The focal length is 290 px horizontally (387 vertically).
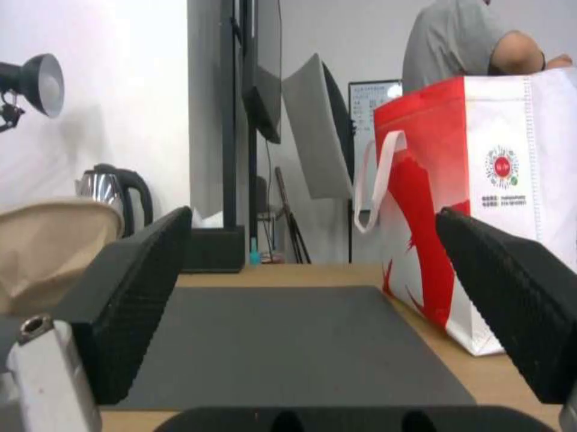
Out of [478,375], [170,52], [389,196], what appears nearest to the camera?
[478,375]

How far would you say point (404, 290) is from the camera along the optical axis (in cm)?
52.8

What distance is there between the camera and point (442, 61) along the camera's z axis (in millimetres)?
1046

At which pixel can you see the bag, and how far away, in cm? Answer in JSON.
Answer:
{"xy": [481, 198], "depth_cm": 39.2}

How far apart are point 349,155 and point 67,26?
1.57 m

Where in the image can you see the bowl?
[48, 252]

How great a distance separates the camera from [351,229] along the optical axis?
280.9cm

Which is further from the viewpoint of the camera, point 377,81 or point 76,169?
point 377,81

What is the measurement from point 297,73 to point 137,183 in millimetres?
1237

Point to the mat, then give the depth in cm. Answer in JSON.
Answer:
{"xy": [288, 342], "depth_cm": 44.2}

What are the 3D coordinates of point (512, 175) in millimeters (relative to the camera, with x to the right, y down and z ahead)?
(300, -42, 392)

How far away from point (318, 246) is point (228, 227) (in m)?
2.43

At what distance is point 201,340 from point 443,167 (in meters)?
0.41

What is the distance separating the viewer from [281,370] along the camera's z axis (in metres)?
0.37

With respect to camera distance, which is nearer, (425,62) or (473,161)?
(473,161)

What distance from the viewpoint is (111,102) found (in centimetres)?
91.0

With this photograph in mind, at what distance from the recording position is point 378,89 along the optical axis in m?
2.65

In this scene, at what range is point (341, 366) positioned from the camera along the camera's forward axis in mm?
376

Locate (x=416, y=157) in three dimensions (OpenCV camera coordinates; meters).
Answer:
(0.190, -0.067, 0.440)

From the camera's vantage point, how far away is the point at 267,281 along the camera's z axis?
76.5 centimetres
